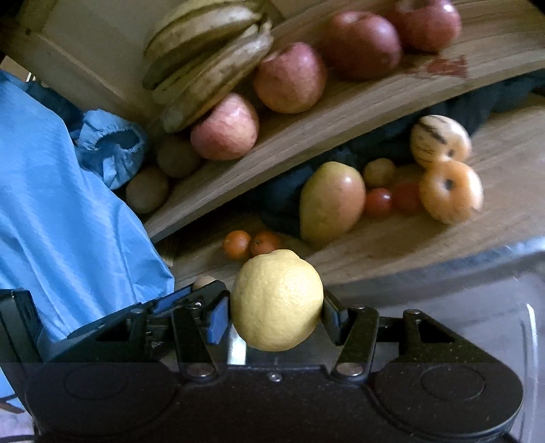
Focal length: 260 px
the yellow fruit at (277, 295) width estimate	4.6 centimeters
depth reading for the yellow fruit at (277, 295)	11.5 centimeters
